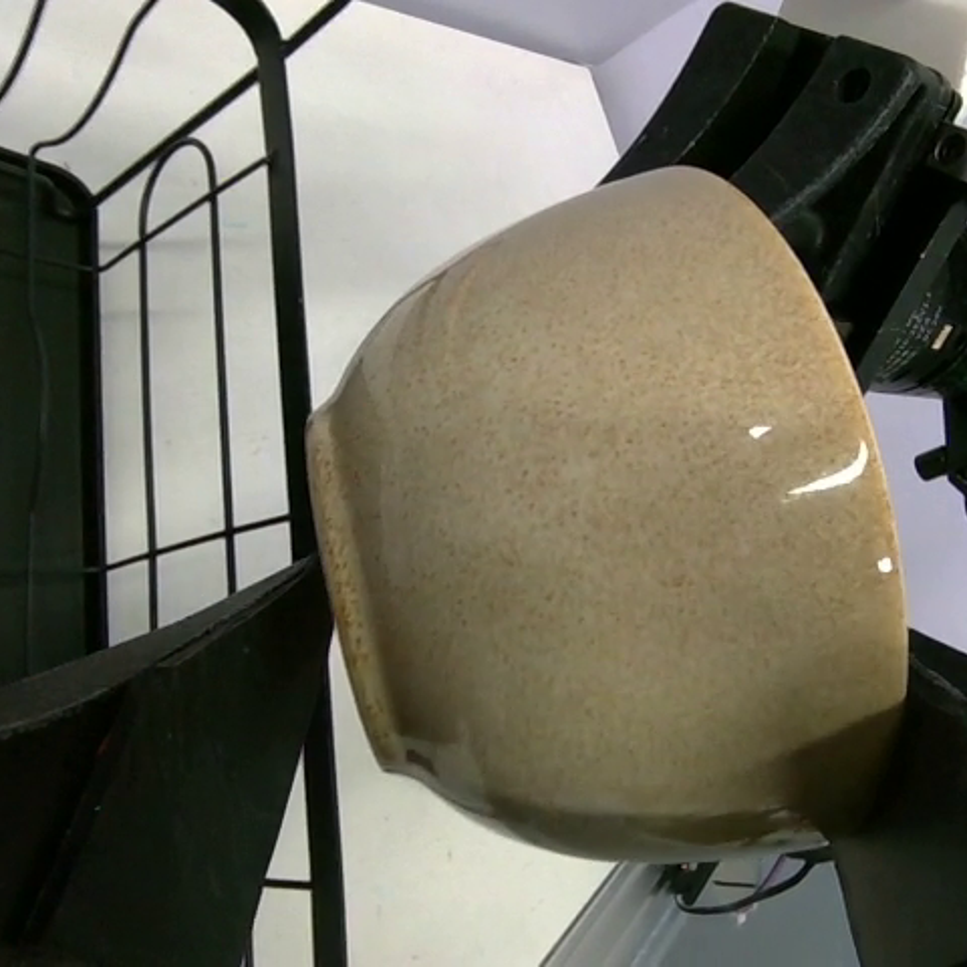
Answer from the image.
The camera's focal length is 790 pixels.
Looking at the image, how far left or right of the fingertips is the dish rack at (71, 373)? Roughly 23.1 cm to the left.
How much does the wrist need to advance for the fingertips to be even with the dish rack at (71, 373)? The dish rack at (71, 373): 18.1 cm.
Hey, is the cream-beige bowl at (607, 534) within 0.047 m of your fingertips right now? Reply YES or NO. NO
